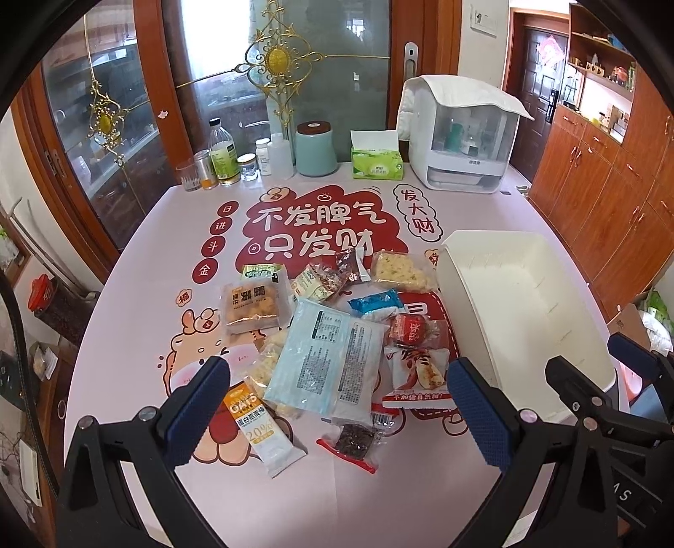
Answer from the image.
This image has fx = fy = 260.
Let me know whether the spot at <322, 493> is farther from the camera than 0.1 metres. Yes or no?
yes
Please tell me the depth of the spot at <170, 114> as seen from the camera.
about 51.1 centimetres
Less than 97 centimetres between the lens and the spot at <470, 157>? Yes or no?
yes
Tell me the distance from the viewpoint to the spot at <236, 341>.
about 36.3 centimetres
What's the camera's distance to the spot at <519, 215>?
about 54.9 centimetres
